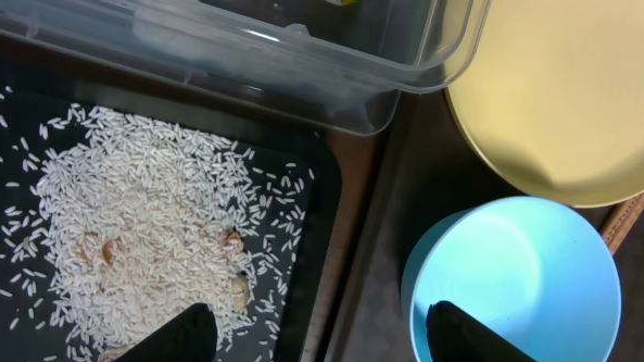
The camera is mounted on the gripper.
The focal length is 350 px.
1. Need the vertical delta between the gripper's pointing axis and the black tray at x=3, y=349 in tool coordinates. Give it in mm. No need to be exact. Use signs: + is up.
-90
2. How far is the light-blue bowl at x=513, y=260 in front of your fingers, counting only the direction they point, in mm? No need to be exact.
115
3. How far in the gripper's pointing direction does the black tray at x=3, y=349 lie beyond the fingertips, in mm? No need to be exact.
66
4. What lateral offset separates the light-blue bowl at x=513, y=260 from the gripper's fingertips, in mm? No need to be exact. Use signs: + is right.
126
5. Does the black tray at x=3, y=349 lie on the left-hand or right-hand side of the gripper?
left
